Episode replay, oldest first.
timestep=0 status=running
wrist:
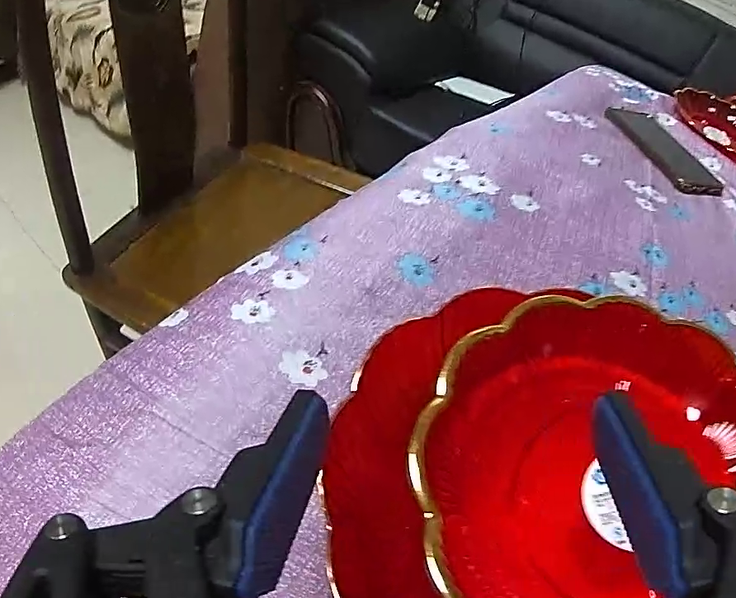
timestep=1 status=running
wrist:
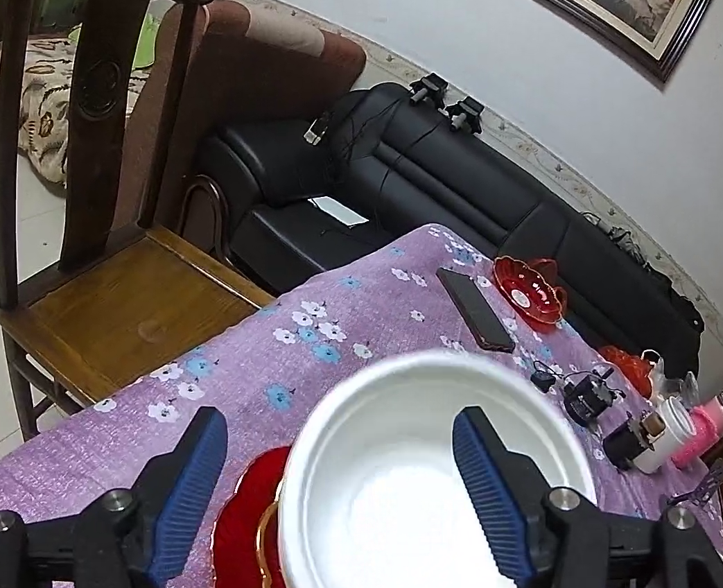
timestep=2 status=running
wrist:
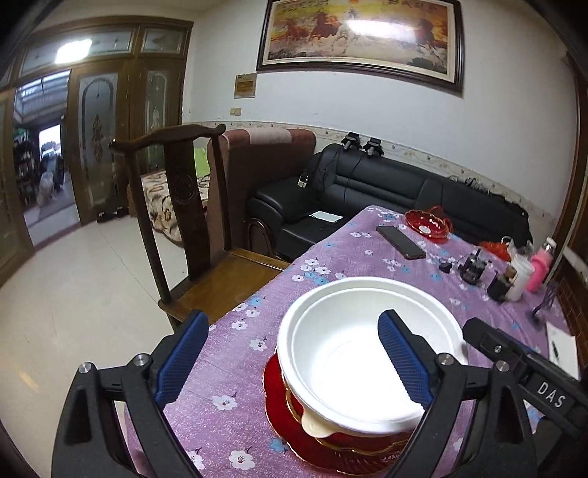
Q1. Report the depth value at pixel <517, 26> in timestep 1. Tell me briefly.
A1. The depth of pixel <517, 26> in timestep 1 is 144.8 cm.

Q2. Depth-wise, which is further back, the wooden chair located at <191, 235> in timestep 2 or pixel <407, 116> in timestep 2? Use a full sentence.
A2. Of the two, the wooden chair located at <191, 235> in timestep 2 and pixel <407, 116> in timestep 2, the farther is pixel <407, 116> in timestep 2.

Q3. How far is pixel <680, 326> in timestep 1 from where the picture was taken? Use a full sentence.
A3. Pixel <680, 326> in timestep 1 appears at a camera distance of 138.9 cm.

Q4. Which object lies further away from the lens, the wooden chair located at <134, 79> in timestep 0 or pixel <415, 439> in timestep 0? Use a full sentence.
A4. Comparing the wooden chair located at <134, 79> in timestep 0 with pixel <415, 439> in timestep 0, the object at greater depth is the wooden chair located at <134, 79> in timestep 0.

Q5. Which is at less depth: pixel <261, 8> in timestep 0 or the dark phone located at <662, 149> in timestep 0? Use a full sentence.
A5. When pixel <261, 8> in timestep 0 and the dark phone located at <662, 149> in timestep 0 are compared by distance to the camera, the closer is the dark phone located at <662, 149> in timestep 0.

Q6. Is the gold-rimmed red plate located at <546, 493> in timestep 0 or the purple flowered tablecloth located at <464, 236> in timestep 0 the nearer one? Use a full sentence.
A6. In the comparison between the gold-rimmed red plate located at <546, 493> in timestep 0 and the purple flowered tablecloth located at <464, 236> in timestep 0, the closer to the camera is the gold-rimmed red plate.

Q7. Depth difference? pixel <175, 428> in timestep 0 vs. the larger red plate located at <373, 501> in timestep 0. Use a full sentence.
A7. Seen from the camera, pixel <175, 428> in timestep 0 lies further off than the larger red plate located at <373, 501> in timestep 0 by about 4.4 cm.

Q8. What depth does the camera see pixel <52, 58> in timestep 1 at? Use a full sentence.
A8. Pixel <52, 58> in timestep 1 has a depth from the camera of 141.8 cm.

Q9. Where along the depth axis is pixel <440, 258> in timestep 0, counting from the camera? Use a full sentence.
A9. The picture puts pixel <440, 258> in timestep 0 at a depth of 28.9 cm.

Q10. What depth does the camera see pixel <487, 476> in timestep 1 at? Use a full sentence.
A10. Pixel <487, 476> in timestep 1 has a depth from the camera of 8.9 cm.

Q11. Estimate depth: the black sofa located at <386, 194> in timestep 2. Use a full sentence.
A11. The z-distance from the camera to the black sofa located at <386, 194> in timestep 2 is 144.1 cm.

